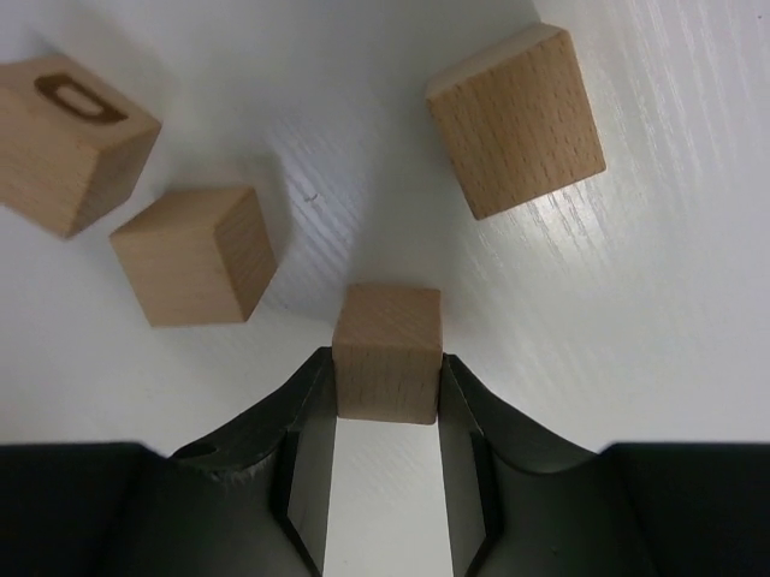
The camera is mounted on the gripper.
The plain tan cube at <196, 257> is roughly 1.6 in across.
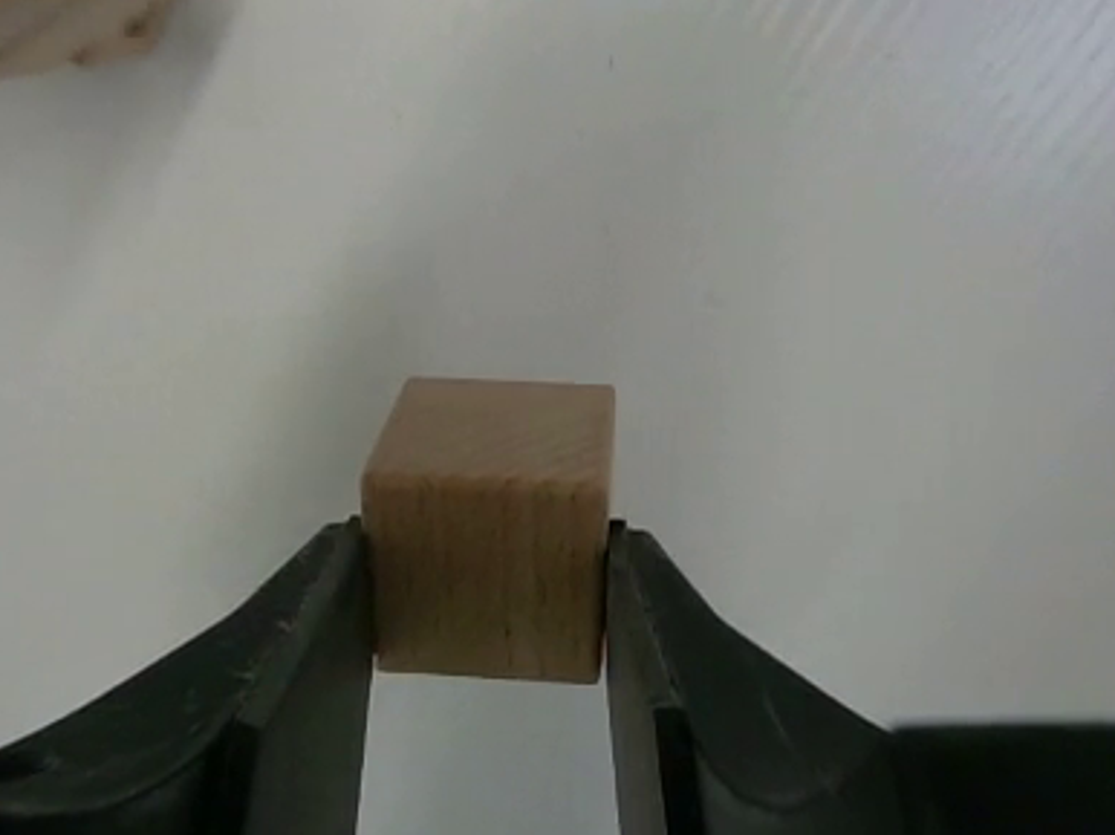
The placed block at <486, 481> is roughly 1.2 in across.
